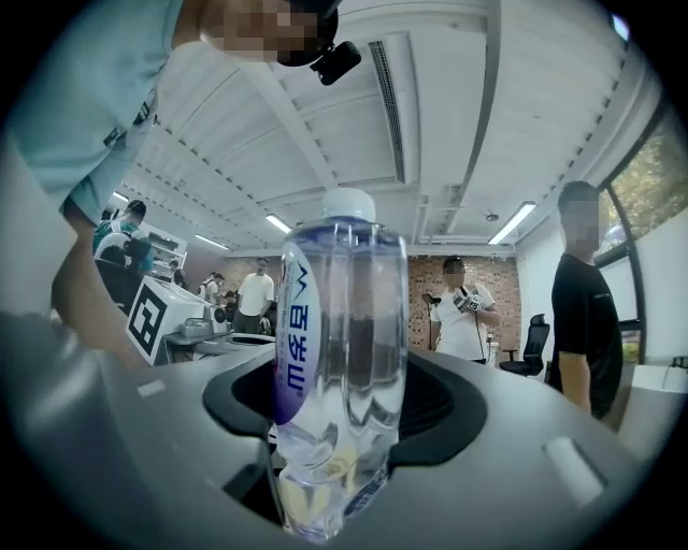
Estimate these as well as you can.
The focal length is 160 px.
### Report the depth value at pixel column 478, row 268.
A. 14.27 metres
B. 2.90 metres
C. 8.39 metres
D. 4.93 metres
B

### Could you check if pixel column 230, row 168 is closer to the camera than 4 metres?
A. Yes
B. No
A

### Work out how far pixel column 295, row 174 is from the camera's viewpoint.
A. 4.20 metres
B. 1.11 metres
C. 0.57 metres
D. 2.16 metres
D

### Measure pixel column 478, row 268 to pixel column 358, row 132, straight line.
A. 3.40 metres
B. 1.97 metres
A

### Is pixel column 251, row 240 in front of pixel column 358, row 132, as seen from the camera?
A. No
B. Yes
A

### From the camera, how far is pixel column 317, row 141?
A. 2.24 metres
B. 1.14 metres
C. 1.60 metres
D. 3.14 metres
C

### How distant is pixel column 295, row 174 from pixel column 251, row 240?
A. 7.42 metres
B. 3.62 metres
B

